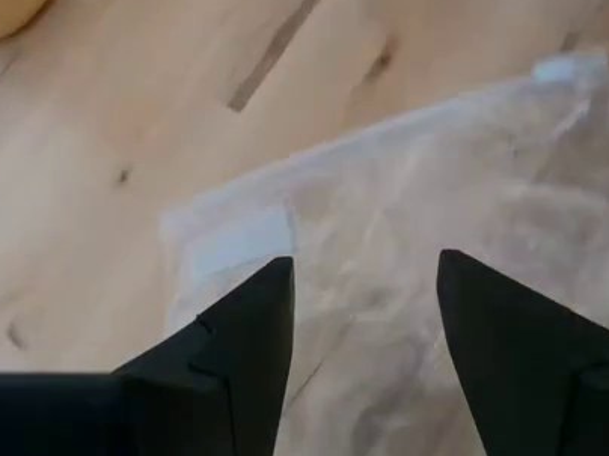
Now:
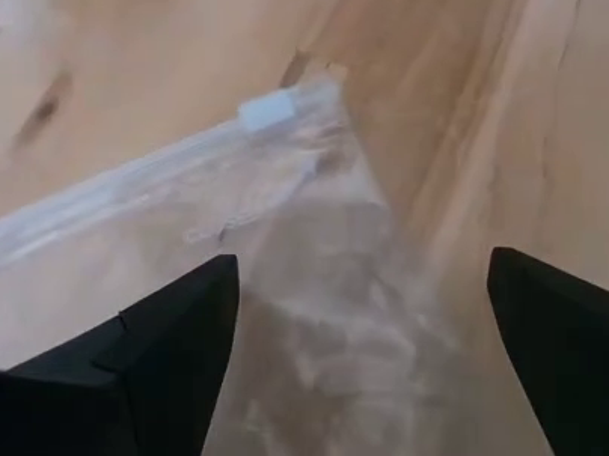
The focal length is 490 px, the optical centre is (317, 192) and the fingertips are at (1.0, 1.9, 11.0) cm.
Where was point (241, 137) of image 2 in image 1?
[533, 86]
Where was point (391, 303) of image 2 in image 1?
out of view
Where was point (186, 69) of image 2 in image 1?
[488, 37]
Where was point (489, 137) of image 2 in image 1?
out of view
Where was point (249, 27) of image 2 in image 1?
[535, 9]
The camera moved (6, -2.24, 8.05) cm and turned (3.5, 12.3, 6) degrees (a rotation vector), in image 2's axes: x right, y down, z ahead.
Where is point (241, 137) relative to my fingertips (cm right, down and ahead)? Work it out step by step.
Same point in image 1: (533, 86)
Lens distortion: small
Without the rotation = (533, 86) rotated by (-3.5, -12.3, -6) degrees = (405, 108)
Disparity in x = 405 - 241 = 164 px
Pixels from centre = 405 - 317 = 88 px
Depth = (focal length * move right - pixels from centre * move ahead) / disparity = (490 * 6 - 88 * 8.05) / 164 = (2940 - 708.4) / 164 = 2231.6 / 164 = 13.6 cm
Right of the camera = (x - centre x) * depth / focal length = (241 - 317) * 13.6 / 490 = -2.1 cm
Down from the camera = (y - centre y) * depth / focal length = (137 - 192) * 13.6 / 490 = -1.5 cm
From the fingertips = (right, down, depth) - fingertips = (-2.1, -1.5, 13.6) - (1.0, 1.9, 11.0) = (-3.1, -3.4, 2.6) cm
Between the fingers? no
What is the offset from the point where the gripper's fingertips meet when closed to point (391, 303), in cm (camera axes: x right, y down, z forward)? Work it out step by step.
Same point in image 1: out of view, so can't triangulate
Estimated depth ~ 11.5 cm
Right of the camera = (x - centre x) * depth / focal length = (391 - 317) * 11.5 / 490 = 1.7 cm
Down from the camera = (y - centre y) * depth / focal length = (303 - 192) * 11.5 / 490 = 2.6 cm
From the fingertips = (right, down, depth) - fingertips = (1.7, 2.6, 11.5) - (1.0, 1.9, 11.0) = (0.7, 0.7, 0.5) cm
Between the fingers? yes
